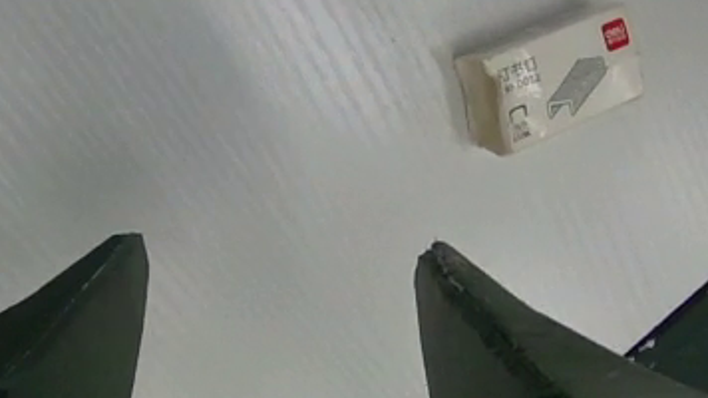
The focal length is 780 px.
Measured end to end, the small beige staple box at pixel (569, 72) is approximately 2 inches.
